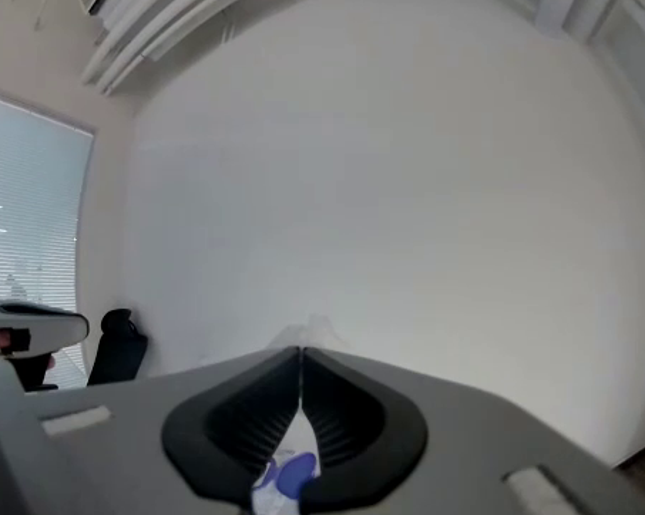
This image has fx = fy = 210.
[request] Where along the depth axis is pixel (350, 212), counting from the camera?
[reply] 63.1 centimeters
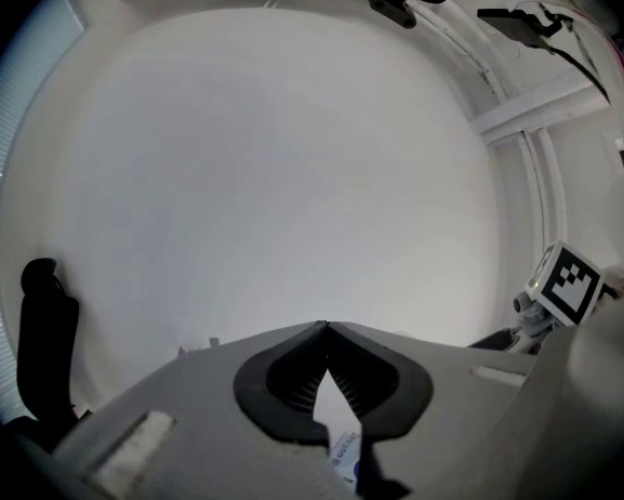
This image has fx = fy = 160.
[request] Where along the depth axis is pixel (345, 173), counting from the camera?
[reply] 49.3 centimeters
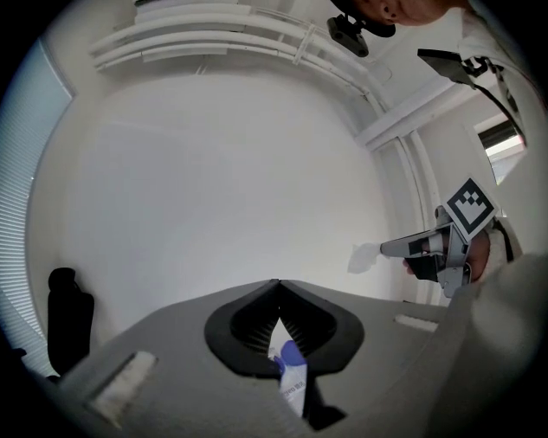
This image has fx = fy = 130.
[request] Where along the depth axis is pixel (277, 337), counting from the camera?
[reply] 47.3 centimeters
